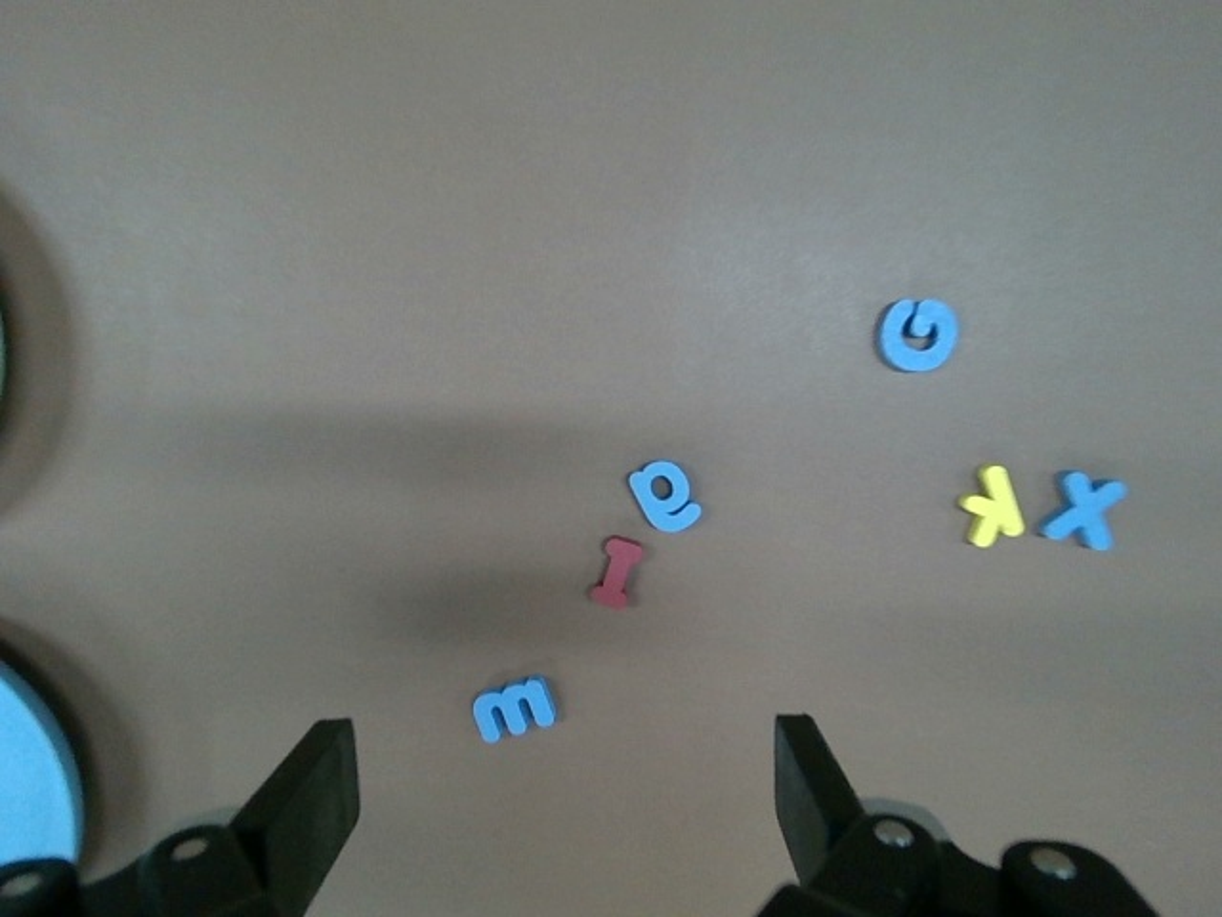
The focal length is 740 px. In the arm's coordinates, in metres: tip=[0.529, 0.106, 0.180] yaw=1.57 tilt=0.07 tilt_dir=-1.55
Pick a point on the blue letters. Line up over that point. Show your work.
Blue letters: at (665, 497)
Where the gripper would land: (614, 548)
Gap right in the image ≈ 0.023 m
Gap up in the image ≈ 0.022 m
Image right, in the arm's axes = (cos(yaw), sin(yaw)) = (cos(1.57), sin(1.57)) = (0.001, 1.000)
Image up, in the arm's axes = (-sin(yaw), cos(yaw)) = (-1.000, 0.001)
Move = gap right × image right + gap up × image up = 0.023 × (0.001, 1.000) + 0.022 × (-1.000, 0.001) = (-0.022, 0.023) m
Target = tip + move = (0.529, 0.106) + (-0.022, 0.023) = (0.507, 0.129) m
Distance to move = √((-0.022)² + 0.023²) = 0.032 m
Lined up to begin with (within 0.02 m)? 0.032 ≥ 0.02, so no
